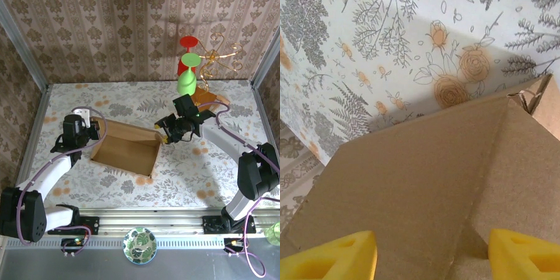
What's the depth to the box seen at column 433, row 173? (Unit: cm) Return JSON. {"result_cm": 13.6}
